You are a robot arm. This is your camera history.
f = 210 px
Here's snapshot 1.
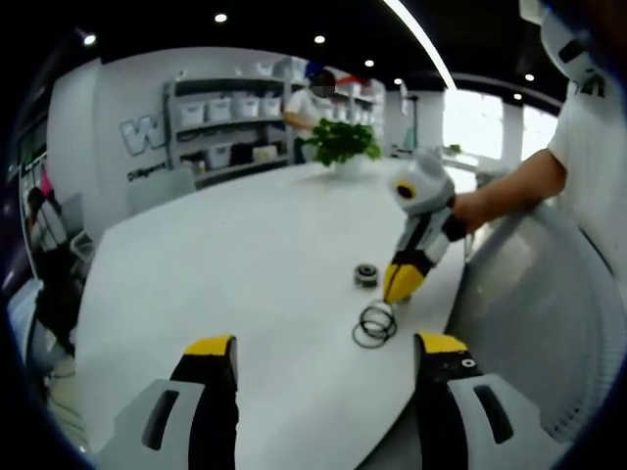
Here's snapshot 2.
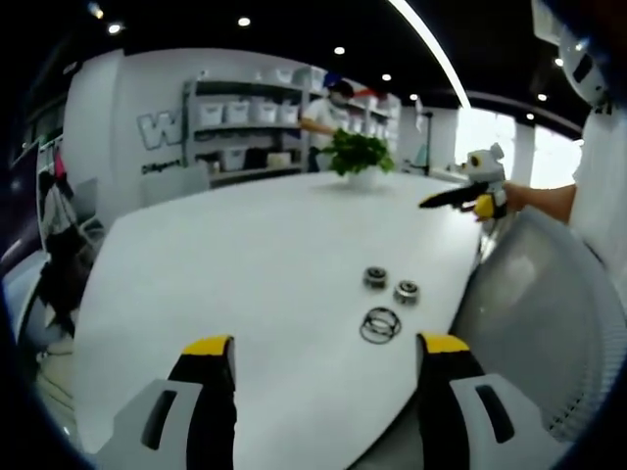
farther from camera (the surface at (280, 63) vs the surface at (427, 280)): the surface at (280, 63)
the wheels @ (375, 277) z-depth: 320 mm
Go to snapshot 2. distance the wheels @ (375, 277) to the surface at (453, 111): 5657 mm
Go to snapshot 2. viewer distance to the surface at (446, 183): 1544 mm
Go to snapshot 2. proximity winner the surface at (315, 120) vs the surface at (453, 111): the surface at (315, 120)
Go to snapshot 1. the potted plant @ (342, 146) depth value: 856 mm
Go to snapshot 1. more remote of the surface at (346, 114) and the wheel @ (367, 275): the surface at (346, 114)
